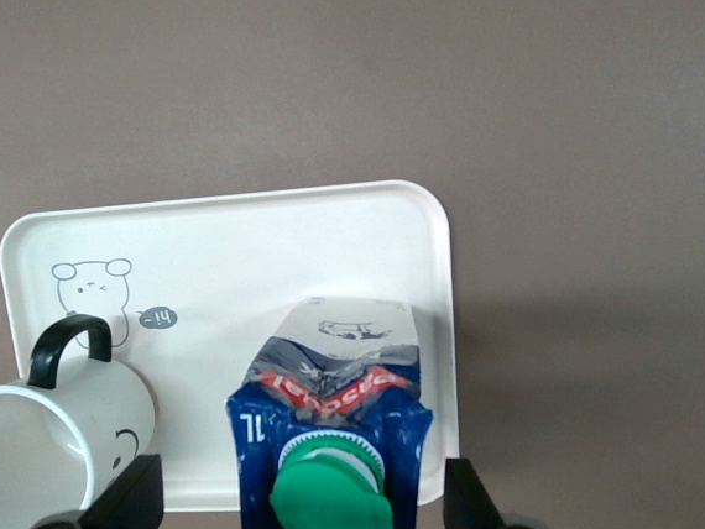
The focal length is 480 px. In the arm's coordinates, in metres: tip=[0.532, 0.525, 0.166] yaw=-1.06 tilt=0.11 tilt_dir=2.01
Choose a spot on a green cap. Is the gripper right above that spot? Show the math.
Green cap: pixel (323, 499)
Going straight down, the gripper lands at: (308, 470)
Offset right in the image: about 0.010 m
Offset up in the image: about 0.009 m (measured parallel to the ground, though from here the point appears below the landing spot)
Image right, in the arm's axes = (cos(yaw), sin(yaw)) = (cos(-1.06), sin(-1.06)) = (0.489, -0.872)
Image up, in the arm's axes = (-sin(yaw), cos(yaw)) = (0.872, 0.489)
Move = offset right * image right + offset up * image up = 0.010 * (0.489, -0.872) + 0.009 * (0.872, 0.489) = (0.013, -0.004) m
Goal = tip + move = (0.532, 0.525) + (0.013, -0.004) = (0.545, 0.521) m
Distance to move = sqrt(0.013^2 + (-0.004)^2) = 0.014 m
Lined up (within 0.02 m)? 0.014 < 0.02, so yes
